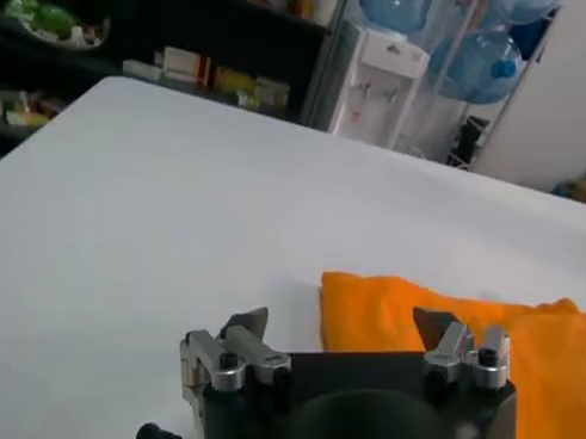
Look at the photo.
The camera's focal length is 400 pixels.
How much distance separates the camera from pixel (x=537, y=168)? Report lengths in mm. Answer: 2138
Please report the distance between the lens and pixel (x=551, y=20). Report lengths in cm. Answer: 141
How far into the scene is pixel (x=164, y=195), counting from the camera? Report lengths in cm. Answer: 36
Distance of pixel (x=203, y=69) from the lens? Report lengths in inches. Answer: 65
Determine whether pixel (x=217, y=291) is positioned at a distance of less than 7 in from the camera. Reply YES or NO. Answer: NO
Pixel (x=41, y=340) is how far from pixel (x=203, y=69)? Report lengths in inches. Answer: 63
